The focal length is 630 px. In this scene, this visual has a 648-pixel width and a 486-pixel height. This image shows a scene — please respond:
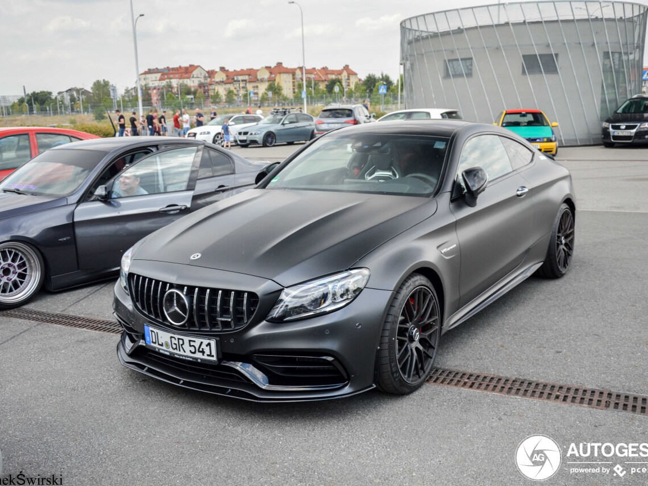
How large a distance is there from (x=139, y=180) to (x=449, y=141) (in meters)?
3.36

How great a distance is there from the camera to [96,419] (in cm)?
352

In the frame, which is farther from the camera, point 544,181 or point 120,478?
point 544,181

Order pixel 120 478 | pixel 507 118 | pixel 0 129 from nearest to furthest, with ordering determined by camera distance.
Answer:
pixel 120 478 < pixel 0 129 < pixel 507 118

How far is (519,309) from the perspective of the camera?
5.20m

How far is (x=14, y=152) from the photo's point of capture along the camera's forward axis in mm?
8807

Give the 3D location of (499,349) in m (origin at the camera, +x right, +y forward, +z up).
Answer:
(1.22, 4.38, -0.74)

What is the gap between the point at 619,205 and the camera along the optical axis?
10237 millimetres

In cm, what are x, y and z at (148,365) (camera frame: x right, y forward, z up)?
(-103, 370, -72)

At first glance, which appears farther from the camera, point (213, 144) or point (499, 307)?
point (213, 144)

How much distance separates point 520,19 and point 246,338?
2733 cm

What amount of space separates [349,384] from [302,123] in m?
26.7

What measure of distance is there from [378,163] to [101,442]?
8.78 ft

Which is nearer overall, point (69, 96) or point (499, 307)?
point (499, 307)

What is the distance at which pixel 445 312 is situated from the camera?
3.99 m

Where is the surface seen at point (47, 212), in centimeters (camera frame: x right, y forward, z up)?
(-258, 587, 28)

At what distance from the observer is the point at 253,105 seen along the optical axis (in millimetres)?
65545

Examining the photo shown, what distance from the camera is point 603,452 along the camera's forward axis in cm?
303

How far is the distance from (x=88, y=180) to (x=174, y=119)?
25.5 m

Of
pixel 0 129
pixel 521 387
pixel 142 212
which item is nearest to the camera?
pixel 521 387

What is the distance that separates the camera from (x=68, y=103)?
49307 millimetres

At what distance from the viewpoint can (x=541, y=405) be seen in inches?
139

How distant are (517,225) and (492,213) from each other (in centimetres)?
48
